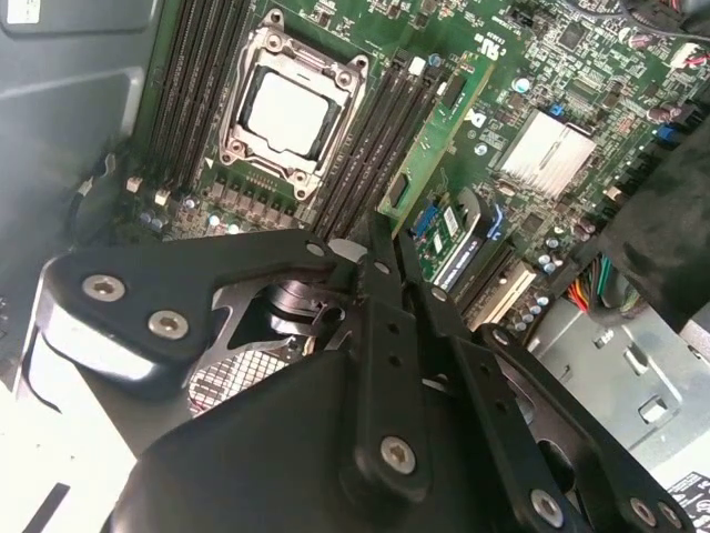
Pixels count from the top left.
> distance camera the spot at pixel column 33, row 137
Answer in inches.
8.0 in
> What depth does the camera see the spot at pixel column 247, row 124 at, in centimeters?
28.4 cm
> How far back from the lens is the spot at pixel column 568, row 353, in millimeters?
304 mm
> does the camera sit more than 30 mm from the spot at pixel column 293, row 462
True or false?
true
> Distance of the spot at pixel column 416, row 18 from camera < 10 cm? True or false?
false
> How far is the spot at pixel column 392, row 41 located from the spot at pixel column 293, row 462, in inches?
10.0 in
